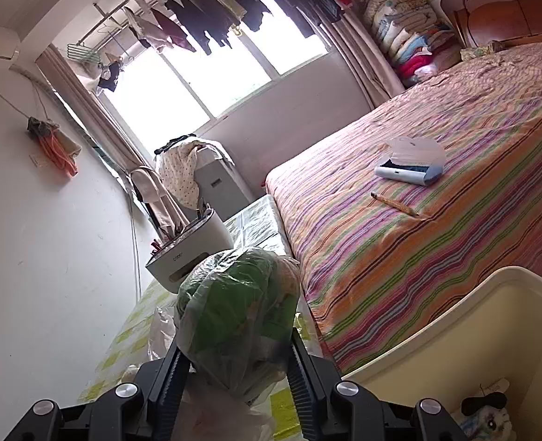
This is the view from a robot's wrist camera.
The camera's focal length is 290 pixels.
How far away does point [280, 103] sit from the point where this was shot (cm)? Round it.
That's 270 centimetres.

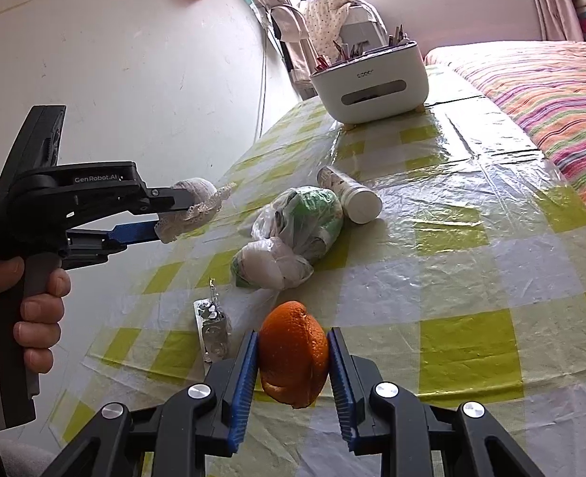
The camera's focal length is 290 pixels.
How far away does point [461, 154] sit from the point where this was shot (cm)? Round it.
That's 28 centimetres.

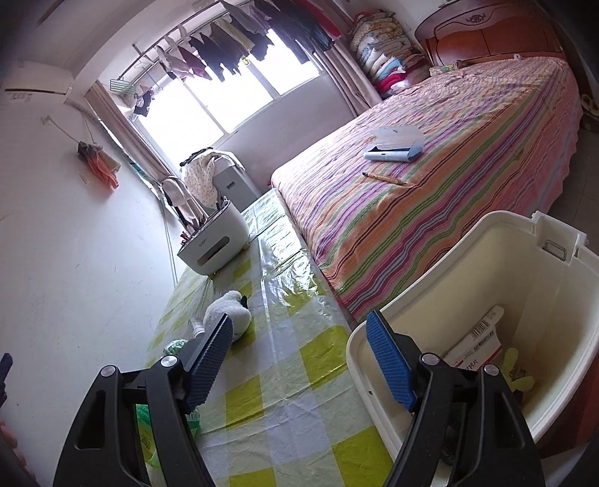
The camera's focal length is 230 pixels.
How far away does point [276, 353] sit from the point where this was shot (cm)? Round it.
That's 24 centimetres.

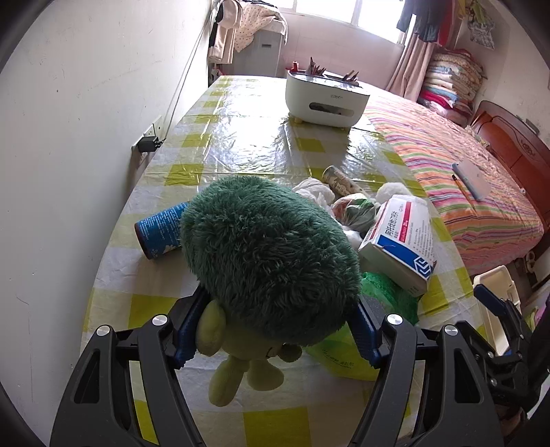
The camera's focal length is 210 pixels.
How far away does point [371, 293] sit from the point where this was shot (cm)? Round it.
That's 15 centimetres.

